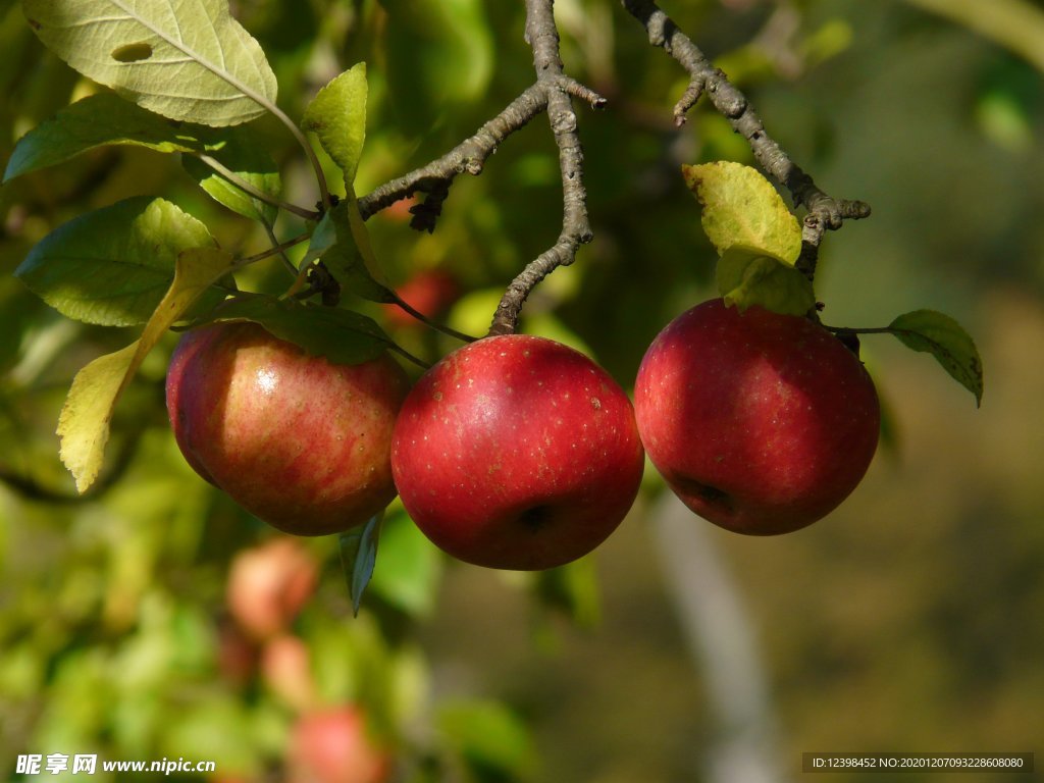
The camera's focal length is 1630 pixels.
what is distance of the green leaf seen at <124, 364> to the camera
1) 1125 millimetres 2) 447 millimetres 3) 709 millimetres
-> 2
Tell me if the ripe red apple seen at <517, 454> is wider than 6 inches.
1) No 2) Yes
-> 1
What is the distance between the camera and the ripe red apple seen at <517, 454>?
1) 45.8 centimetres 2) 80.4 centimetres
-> 1
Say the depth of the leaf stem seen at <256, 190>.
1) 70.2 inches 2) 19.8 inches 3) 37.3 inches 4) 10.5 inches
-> 2
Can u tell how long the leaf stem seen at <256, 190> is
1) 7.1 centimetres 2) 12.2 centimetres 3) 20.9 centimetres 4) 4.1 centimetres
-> 4
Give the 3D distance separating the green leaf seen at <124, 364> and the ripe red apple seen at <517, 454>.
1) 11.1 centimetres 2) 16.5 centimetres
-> 1
